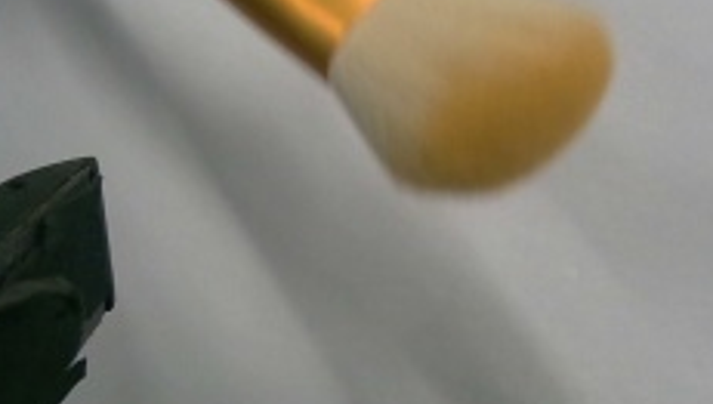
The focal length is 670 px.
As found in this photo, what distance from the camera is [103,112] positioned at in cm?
18.0

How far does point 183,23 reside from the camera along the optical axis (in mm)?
186

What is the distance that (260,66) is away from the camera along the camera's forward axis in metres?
0.183

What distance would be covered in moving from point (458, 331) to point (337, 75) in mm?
89

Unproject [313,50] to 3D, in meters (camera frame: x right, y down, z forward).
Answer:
(-0.006, -0.022, 0.097)

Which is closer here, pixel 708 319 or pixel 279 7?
pixel 279 7

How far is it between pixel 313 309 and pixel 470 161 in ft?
0.285

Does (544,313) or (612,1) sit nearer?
(544,313)

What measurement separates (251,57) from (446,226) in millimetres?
70

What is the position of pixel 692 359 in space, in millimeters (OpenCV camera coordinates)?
(81, 37, 162)

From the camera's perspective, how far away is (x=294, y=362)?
0.164 meters

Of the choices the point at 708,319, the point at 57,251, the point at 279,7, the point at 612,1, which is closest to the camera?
the point at 57,251

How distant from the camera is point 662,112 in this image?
17.7 cm

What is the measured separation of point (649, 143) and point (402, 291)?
0.076 m

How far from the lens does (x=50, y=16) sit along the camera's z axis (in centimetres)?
18.8

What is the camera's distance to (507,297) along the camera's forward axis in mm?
166

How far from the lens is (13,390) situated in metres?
0.069

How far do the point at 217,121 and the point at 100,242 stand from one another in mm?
98

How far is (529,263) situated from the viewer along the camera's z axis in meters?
0.168

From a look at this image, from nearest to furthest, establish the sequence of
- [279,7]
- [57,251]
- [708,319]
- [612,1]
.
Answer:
[57,251] → [279,7] → [708,319] → [612,1]

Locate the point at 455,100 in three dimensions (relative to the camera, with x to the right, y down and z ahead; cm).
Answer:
(1.3, -1.4, 8.8)

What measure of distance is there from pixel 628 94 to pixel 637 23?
22 mm

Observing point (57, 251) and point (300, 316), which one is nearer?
point (57, 251)
